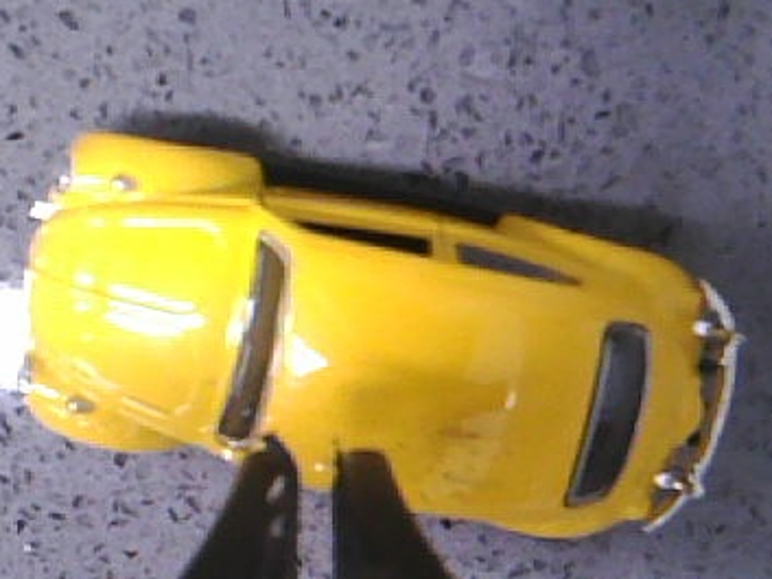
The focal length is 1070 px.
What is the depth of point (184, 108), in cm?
18.0
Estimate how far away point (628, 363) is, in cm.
15.2
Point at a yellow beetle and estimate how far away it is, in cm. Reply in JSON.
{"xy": [539, 372], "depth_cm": 14.5}
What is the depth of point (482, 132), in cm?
18.0
